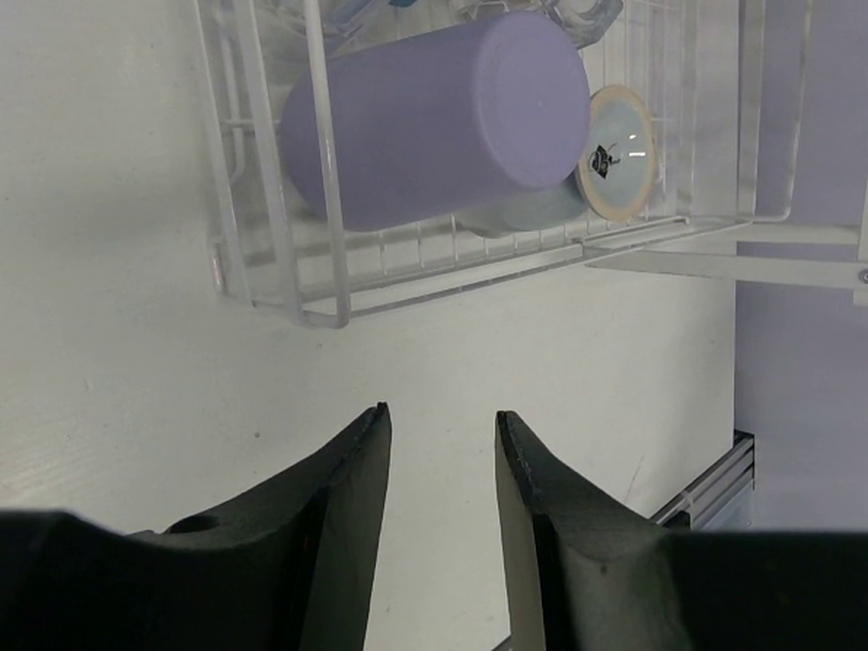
The fingertips would draw level with the purple cup after a forward move of 0.102 m.
